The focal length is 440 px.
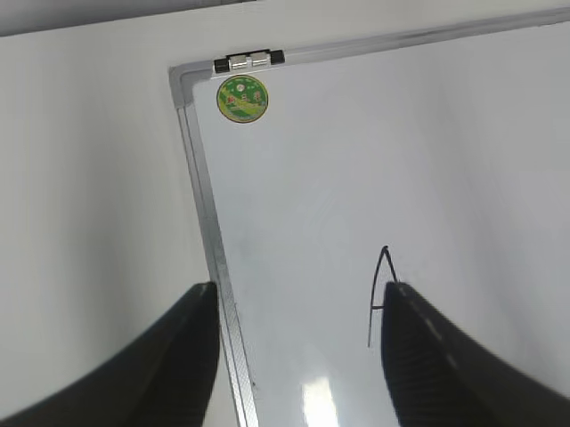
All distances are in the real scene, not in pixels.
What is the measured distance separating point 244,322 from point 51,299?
179 mm

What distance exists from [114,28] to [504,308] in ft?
1.644

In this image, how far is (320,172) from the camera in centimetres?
45.9

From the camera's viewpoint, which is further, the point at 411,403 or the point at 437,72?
the point at 437,72

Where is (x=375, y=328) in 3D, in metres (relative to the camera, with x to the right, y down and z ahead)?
(0.088, 0.127, 0.430)

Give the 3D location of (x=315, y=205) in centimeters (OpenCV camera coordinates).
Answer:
(3.2, 0.6, 45.1)

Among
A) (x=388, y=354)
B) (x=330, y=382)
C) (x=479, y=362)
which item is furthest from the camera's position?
(x=330, y=382)

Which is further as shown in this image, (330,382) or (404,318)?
(330,382)

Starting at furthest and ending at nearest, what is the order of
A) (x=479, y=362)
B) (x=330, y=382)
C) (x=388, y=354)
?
1. (x=330, y=382)
2. (x=388, y=354)
3. (x=479, y=362)

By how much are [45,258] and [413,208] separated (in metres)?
0.365

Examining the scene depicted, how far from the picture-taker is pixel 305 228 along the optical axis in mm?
444

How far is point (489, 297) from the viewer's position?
0.448 meters

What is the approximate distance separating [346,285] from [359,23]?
0.296 m

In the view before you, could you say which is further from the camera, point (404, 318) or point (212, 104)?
point (212, 104)

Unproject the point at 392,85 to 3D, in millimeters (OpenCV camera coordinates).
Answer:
(119, -126, 489)

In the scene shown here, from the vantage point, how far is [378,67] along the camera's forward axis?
0.492 metres

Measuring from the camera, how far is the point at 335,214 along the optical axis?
17.74 inches

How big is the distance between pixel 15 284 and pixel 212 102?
25.5 cm

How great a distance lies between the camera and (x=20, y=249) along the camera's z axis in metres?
0.415

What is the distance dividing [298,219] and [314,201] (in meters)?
0.025

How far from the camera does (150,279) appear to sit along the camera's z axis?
42.1 cm

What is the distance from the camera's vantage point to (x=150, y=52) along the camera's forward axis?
18.56 inches

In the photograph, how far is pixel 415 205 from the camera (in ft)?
1.514
